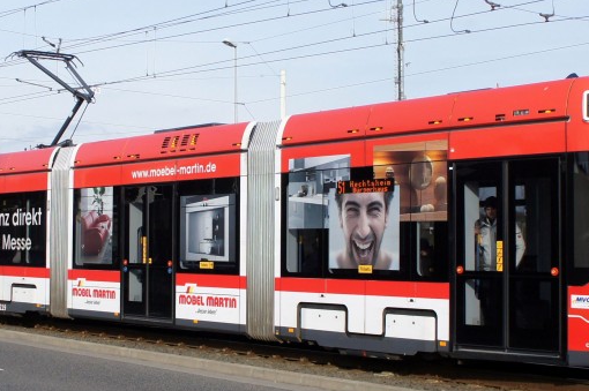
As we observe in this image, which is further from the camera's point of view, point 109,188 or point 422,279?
point 109,188

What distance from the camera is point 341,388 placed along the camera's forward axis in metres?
11.8

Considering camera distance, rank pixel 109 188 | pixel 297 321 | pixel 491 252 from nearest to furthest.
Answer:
1. pixel 491 252
2. pixel 297 321
3. pixel 109 188

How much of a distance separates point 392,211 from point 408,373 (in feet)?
7.10

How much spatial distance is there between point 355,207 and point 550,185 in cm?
311

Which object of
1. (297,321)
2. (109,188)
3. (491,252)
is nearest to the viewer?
(491,252)

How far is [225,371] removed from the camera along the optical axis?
1327 centimetres

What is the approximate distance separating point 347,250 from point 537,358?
3.31 metres

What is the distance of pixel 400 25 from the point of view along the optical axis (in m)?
27.5

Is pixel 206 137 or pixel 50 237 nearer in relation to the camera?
pixel 206 137

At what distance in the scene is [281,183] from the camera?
15.1 m

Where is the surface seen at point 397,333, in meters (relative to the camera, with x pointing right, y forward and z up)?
(1.28, 13.09, -1.71)

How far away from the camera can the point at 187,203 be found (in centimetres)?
1685

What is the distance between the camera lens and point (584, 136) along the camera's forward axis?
37.0ft

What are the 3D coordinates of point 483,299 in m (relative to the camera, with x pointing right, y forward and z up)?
(2.18, 12.14, -1.20)

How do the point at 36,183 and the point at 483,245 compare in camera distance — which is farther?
the point at 36,183

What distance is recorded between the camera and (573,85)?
11559mm

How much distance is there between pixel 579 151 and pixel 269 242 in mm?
5290

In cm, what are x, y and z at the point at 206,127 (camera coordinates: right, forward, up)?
(-142, 1707, 111)

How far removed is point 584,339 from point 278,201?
5.43m

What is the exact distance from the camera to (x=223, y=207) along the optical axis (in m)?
16.1

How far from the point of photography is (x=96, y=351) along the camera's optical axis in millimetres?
15567

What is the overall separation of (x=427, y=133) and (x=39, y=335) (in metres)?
7.91
